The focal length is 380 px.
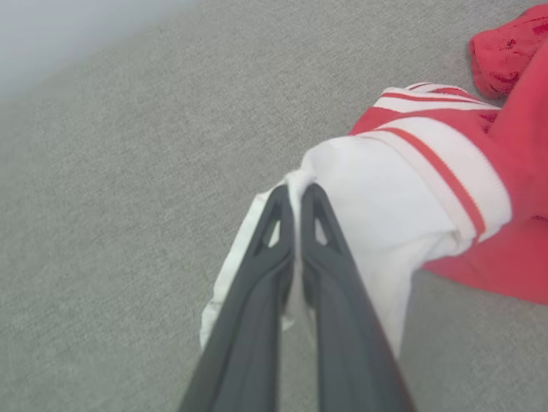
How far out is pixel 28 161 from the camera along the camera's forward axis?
0.305 meters

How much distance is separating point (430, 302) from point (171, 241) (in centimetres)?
15.9

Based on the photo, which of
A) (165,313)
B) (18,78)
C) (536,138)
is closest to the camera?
(536,138)

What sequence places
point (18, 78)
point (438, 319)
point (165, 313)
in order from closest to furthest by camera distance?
point (438, 319) < point (165, 313) < point (18, 78)

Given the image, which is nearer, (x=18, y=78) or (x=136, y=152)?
(x=136, y=152)

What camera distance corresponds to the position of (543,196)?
126mm

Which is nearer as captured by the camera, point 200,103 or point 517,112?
point 517,112

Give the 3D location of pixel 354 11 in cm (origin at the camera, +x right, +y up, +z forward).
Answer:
(6.7, 16.3, 29.6)

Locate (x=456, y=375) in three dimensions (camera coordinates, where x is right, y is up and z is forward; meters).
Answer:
(0.095, -0.089, 0.195)

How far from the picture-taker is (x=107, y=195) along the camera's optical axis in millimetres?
272

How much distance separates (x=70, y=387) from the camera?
0.229m

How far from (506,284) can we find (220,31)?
0.289 m

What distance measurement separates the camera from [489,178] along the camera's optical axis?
0.106 m

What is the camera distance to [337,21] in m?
0.296

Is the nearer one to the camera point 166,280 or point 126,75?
point 166,280

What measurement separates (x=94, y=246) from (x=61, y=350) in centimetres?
6.2

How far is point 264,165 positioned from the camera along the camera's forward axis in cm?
25.5

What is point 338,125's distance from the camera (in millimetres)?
255

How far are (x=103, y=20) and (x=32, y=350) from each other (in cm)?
41.5

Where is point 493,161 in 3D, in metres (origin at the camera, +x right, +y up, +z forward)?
(0.068, 0.013, 0.109)

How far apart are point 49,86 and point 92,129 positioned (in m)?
0.090

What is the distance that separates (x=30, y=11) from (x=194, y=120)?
32.3 centimetres

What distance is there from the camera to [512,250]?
18.0 cm
